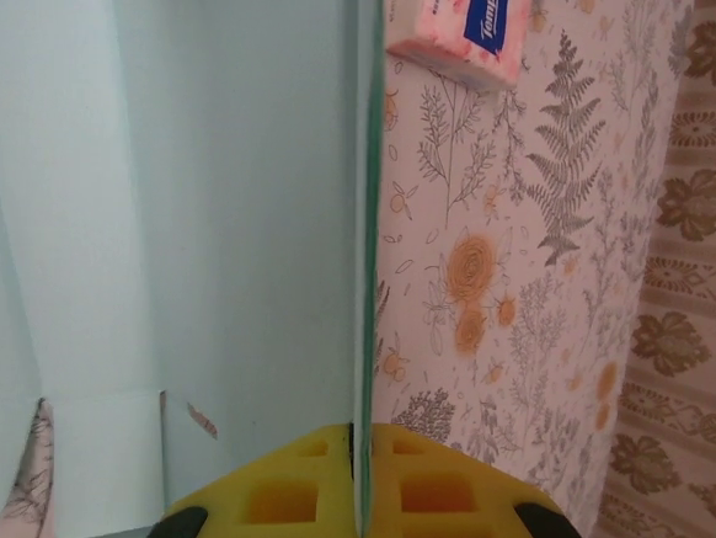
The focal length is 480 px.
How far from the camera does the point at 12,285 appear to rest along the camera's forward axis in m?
0.16

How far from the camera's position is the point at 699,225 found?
0.46m

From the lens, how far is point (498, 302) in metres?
0.32

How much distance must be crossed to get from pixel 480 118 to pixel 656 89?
0.23 metres

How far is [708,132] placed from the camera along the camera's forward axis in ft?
1.46

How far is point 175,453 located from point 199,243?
93mm

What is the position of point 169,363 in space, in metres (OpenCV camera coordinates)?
(-0.076, 0.038, 0.193)

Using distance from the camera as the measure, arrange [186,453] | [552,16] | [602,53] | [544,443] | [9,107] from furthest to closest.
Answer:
[544,443], [602,53], [552,16], [186,453], [9,107]

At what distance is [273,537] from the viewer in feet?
0.19

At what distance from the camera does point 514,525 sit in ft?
0.19

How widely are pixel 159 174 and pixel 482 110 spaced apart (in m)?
0.18

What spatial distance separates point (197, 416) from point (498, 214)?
210 mm

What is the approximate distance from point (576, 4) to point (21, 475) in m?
0.38

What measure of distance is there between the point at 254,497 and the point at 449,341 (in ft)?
0.80

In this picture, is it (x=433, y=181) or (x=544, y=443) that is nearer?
(x=433, y=181)

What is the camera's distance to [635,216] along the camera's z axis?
429 millimetres

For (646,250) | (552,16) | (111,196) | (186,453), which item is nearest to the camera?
(111,196)

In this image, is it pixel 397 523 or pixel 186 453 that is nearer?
pixel 397 523

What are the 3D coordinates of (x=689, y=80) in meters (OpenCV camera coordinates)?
(0.314, -0.179, 0.453)

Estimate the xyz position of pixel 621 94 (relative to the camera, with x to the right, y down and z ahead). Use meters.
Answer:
(0.203, -0.135, 0.368)

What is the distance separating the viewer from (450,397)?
31.2 centimetres

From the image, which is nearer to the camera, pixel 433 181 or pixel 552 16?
pixel 433 181

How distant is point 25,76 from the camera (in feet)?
0.48
